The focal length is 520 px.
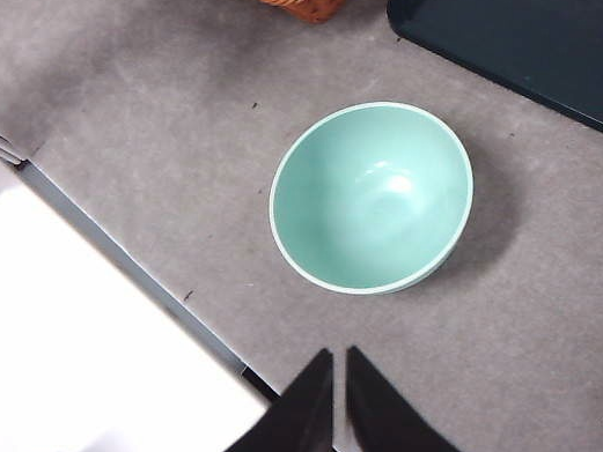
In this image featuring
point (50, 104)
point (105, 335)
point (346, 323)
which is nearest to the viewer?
point (346, 323)

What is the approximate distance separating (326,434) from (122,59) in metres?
0.470

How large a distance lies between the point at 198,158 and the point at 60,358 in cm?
18.3

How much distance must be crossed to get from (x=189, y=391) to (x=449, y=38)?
1.016 feet

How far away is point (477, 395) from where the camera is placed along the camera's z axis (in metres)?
0.292

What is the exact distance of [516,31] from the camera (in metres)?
0.361

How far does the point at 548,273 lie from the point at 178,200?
10.72 inches

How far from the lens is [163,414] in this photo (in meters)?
0.357

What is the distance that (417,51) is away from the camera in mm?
388

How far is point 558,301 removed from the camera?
0.294 meters

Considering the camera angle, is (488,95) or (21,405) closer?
(488,95)

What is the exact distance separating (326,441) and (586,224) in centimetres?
26.4

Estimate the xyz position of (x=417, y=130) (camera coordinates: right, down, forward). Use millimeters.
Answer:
(74, -61, 329)

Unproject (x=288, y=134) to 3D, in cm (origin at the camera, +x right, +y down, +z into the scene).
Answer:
(-1.0, -7.0, 40.3)

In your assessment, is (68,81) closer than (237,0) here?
No

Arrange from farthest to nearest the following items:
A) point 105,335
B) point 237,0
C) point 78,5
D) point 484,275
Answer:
point 78,5 → point 237,0 → point 105,335 → point 484,275

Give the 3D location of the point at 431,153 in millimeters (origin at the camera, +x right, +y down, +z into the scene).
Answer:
(83, -47, 332)

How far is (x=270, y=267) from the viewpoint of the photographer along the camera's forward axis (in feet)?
1.210

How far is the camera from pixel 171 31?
19.13 inches

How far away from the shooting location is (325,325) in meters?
0.340

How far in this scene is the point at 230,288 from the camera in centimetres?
37.4

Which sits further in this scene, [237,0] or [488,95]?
[237,0]

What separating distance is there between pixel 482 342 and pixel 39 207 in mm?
378
